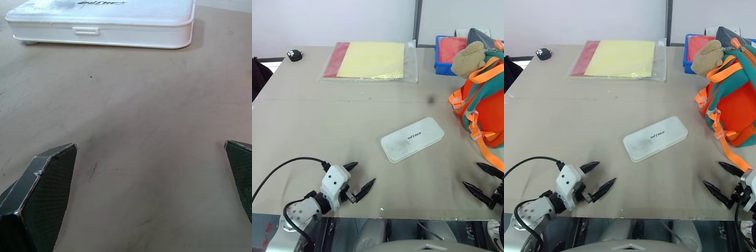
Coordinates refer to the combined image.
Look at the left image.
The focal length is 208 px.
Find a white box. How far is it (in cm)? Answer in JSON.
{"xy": [104, 21], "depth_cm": 17.7}
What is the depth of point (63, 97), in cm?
14.6
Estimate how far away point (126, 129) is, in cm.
12.9
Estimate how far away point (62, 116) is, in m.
0.13
